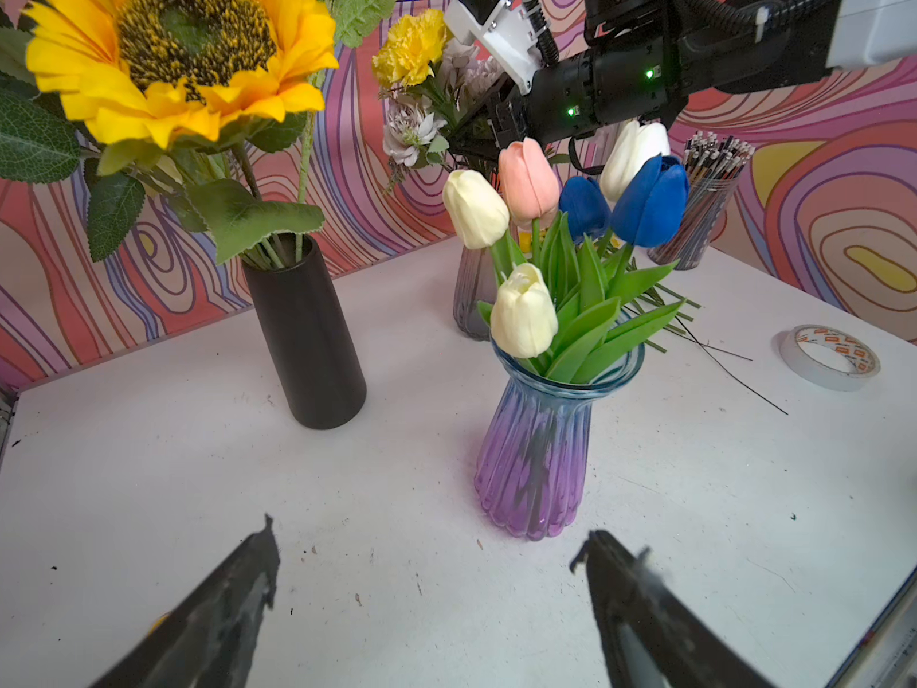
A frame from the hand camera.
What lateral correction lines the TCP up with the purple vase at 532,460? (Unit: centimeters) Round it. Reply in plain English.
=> Roughly 8 centimeters right.
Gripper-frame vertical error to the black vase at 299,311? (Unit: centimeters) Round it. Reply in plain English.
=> You'd move 6 centimeters down.
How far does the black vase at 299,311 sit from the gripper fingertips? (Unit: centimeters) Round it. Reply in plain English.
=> 31 centimeters.
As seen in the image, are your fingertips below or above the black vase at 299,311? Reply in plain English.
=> In the image, the fingertips are below the black vase at 299,311.
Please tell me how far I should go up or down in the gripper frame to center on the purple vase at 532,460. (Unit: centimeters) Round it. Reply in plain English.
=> Move the gripper 13 centimeters down.
